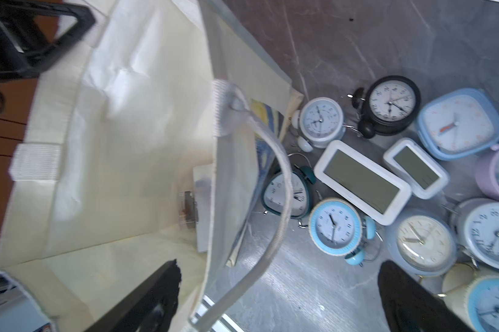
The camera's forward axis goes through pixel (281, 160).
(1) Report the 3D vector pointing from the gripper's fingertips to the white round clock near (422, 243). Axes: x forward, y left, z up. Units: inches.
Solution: (7.7, -8.0, -2.5)
